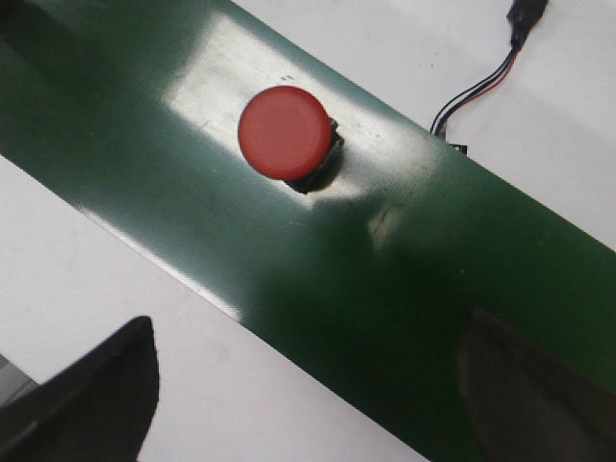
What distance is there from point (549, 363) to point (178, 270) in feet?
0.701

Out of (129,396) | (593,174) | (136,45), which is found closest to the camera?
(129,396)

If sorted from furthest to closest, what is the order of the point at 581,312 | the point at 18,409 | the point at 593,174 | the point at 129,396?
the point at 593,174 → the point at 581,312 → the point at 129,396 → the point at 18,409

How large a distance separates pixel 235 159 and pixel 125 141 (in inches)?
2.55

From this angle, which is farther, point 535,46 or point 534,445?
point 535,46

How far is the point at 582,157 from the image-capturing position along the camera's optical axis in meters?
0.307

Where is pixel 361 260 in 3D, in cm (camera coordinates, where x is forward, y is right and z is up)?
(25.7, 3.1, -2.2)

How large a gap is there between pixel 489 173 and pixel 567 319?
85 millimetres

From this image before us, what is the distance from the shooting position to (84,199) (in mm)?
273

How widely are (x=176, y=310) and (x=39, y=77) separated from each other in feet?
0.568

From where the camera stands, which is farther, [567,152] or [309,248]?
[567,152]

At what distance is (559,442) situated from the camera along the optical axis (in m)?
0.073

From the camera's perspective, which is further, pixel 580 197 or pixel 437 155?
pixel 580 197

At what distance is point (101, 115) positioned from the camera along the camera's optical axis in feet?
0.896

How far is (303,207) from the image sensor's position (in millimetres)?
260

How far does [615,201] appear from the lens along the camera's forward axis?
0.999 feet

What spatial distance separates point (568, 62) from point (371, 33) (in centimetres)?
12.9

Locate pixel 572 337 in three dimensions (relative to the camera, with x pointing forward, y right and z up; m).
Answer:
(0.247, 0.138, -0.061)

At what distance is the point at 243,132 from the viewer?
163 mm

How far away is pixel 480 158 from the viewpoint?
1.020 ft

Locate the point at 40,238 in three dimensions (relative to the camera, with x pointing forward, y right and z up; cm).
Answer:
(35.2, -19.5, -1.4)

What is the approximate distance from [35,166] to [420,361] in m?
0.243

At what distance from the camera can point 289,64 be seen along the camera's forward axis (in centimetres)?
25.9
